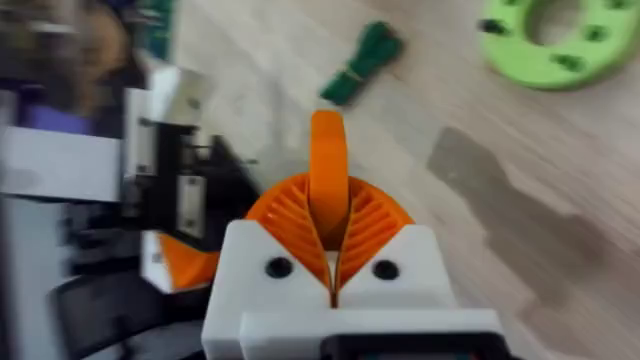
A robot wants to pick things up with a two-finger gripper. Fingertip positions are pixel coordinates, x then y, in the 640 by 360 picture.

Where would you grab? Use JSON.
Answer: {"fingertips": [[329, 74], [378, 100]]}

